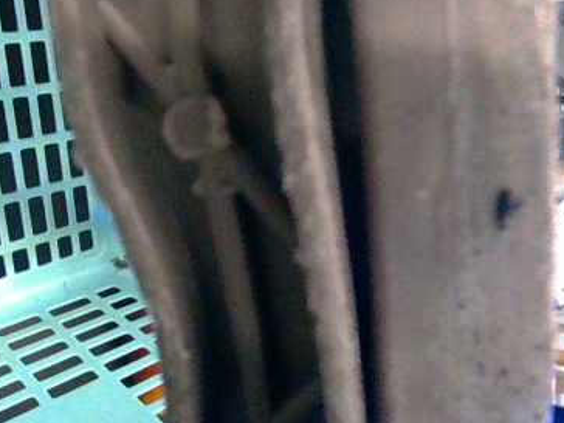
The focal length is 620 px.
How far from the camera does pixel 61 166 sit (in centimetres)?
32.7

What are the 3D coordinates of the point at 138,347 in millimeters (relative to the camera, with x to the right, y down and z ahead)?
(-72, 68, 304)

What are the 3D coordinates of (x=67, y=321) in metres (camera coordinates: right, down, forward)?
(-0.115, 0.059, 0.322)

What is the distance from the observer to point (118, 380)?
0.282 m

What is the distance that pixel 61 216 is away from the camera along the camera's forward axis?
13.15 inches

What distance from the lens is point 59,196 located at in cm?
33.0

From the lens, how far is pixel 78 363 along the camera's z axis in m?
0.291

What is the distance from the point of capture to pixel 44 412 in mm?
259

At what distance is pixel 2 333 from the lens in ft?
1.010

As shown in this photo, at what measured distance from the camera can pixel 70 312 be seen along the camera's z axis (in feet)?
1.081

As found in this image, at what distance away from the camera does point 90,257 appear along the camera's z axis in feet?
1.157

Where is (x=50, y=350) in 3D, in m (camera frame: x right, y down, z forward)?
(-0.115, 0.069, 0.298)
